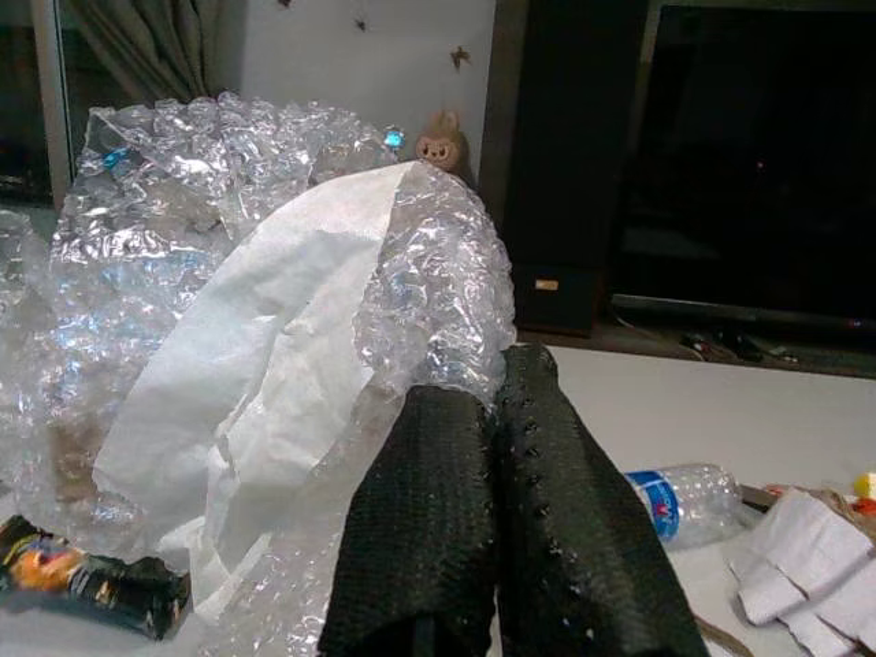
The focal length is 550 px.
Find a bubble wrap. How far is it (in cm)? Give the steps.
Position in the image: (174, 184)
Opposite edges: (12, 483), (264, 103)
Size in pixels = sqrt((264 - 12)**2 + (483 - 103)**2) = 456 px
Physical size ~ 10.4 cm
Depth = focal length * physical size / size in pixels = 550 * 10.4 / 456 = 12.5 cm
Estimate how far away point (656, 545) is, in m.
0.060
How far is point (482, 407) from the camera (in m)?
0.081
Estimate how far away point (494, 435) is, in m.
0.079
